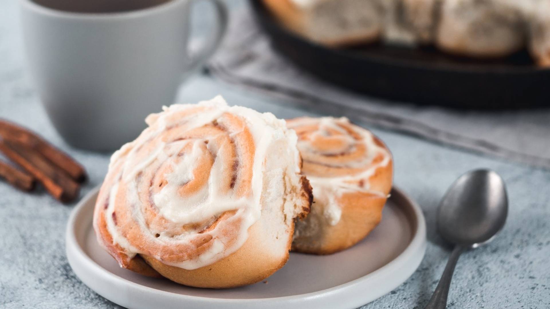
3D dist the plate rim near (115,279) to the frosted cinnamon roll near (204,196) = 51 millimetres
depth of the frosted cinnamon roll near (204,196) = 390 millimetres
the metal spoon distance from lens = 465 millimetres
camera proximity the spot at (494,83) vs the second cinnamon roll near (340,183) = the second cinnamon roll near (340,183)
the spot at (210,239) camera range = 380 millimetres
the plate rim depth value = 388 millimetres
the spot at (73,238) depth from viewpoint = 421 millimetres
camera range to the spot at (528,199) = 515 millimetres
